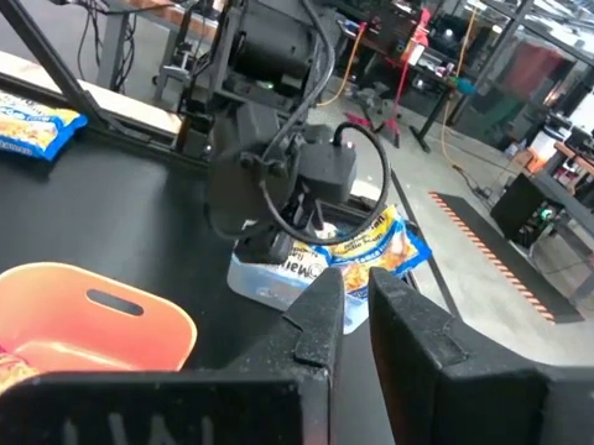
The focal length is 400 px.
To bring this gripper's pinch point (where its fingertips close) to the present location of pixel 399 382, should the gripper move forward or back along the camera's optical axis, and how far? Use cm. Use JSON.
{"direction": "back", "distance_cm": 3.1}

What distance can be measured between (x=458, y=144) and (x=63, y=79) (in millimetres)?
4822

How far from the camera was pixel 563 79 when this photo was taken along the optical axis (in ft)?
13.916

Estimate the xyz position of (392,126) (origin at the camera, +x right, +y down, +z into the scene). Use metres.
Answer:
(1.035, -1.032, 4.285)

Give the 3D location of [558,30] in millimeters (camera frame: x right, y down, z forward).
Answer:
(2794, -2056, 4078)

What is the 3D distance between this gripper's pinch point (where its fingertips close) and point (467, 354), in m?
0.048

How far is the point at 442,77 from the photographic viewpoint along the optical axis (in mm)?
3885

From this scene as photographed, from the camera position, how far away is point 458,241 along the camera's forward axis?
2.828 m

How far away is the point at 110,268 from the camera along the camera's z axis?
0.440 meters

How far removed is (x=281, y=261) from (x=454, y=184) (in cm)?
377.4

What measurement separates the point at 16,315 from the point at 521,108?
5.190 m

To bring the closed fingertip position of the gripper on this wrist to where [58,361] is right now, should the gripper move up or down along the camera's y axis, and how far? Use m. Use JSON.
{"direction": "down", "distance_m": 0.093}

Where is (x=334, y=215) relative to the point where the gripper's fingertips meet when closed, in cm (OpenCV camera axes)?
(5.0, -3.0, 60.9)

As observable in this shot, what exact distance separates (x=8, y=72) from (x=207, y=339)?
1.828 ft

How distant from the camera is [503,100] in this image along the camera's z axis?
4.456 m

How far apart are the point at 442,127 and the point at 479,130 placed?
0.440m

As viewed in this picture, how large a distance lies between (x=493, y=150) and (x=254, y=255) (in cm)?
506.0

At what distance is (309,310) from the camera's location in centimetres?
7.9

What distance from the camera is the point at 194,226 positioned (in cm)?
55.0

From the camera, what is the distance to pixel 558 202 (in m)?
3.011

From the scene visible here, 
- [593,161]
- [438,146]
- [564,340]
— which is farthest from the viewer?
[438,146]

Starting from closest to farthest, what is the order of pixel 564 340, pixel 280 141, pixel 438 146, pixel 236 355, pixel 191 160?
1. pixel 280 141
2. pixel 236 355
3. pixel 191 160
4. pixel 564 340
5. pixel 438 146

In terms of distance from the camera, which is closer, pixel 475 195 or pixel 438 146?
pixel 475 195

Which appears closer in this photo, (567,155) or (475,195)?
(567,155)

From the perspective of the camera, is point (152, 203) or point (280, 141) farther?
point (152, 203)

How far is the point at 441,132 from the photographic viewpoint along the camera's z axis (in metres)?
4.731

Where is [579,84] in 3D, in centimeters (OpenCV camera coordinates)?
(307.8, -150.3, 415.0)
